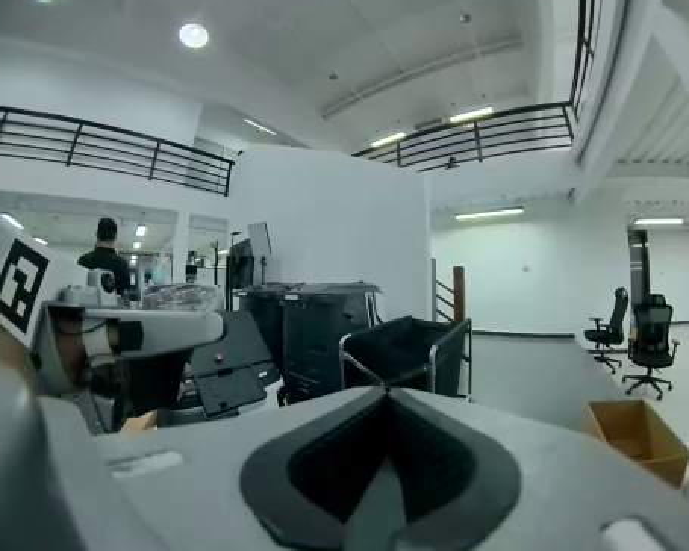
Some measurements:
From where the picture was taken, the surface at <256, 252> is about 2.73m away.
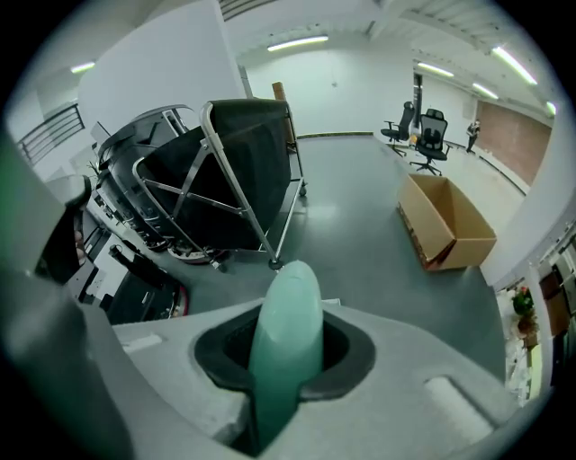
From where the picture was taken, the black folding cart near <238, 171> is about 0.39m away.
